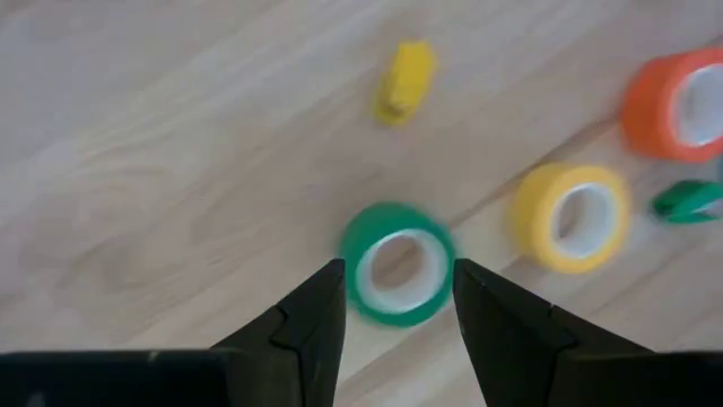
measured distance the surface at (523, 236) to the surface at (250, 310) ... 15.6cm
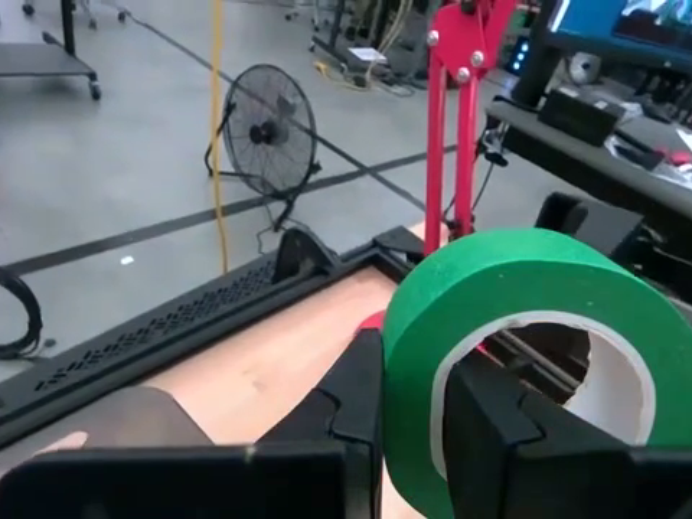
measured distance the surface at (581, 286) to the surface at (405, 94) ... 437.5cm
